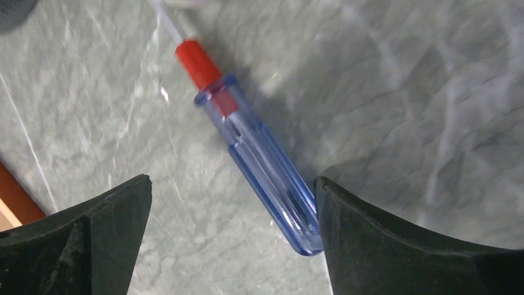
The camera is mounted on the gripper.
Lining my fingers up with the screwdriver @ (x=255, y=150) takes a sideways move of 1.2 cm to the right.
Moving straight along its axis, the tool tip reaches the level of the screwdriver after 0.8 cm.
